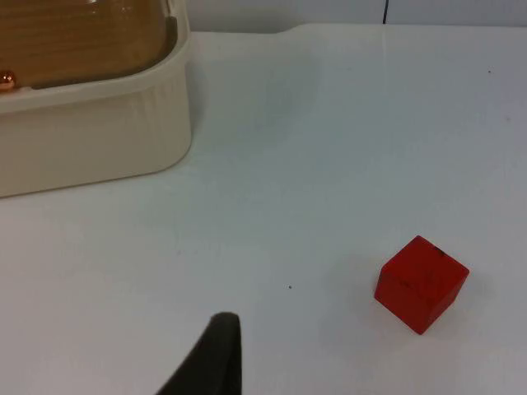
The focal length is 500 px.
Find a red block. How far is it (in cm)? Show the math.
Position in the image: (420, 284)
Edges: (393, 314), (444, 253)
Span in pixels = √((444 − 393)² + (314 − 253)²) = 80 px
True span ≈ 6.7 cm
Depth = focal length × true span ÷ span in pixels = 500 × 6.7 ÷ 80 = 41.9 cm
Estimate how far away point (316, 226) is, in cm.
49.5
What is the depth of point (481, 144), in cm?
56.3
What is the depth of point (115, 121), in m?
0.475
